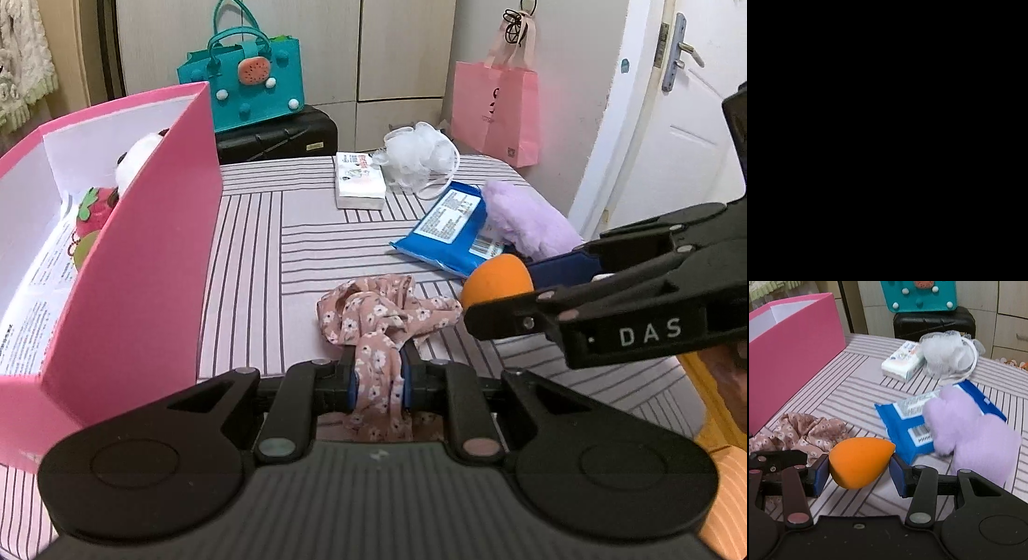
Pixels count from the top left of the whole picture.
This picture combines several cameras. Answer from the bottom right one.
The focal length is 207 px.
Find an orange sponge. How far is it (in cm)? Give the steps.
Position in the image: (859, 461)
Opposite edges: (862, 436), (862, 487)
Size in pixels = 487 - 436 = 51 px
Actual size ~ 3.5 cm
Depth = focal length * actual size / size in pixels = 207 * 3.5 / 51 = 14.2 cm
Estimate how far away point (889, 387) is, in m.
0.28
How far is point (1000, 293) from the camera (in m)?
0.67
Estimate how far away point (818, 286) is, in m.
1.10
